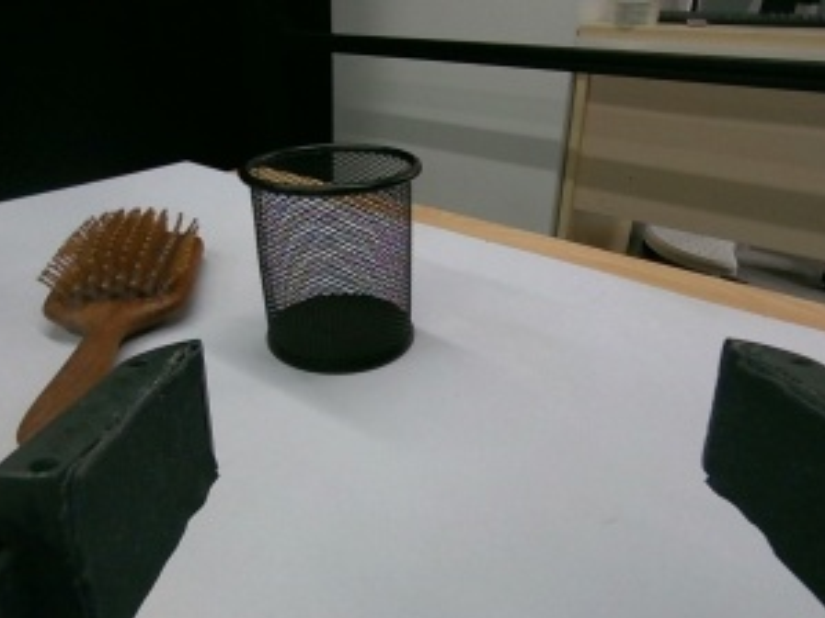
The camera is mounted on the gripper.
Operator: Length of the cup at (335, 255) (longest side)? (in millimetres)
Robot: 126 millimetres
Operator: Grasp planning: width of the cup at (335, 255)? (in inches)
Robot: 3.1 inches
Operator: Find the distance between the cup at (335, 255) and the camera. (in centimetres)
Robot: 28.5 centimetres
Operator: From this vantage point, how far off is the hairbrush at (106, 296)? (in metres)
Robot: 0.346 metres
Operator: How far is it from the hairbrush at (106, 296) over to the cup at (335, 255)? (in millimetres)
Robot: 154 millimetres
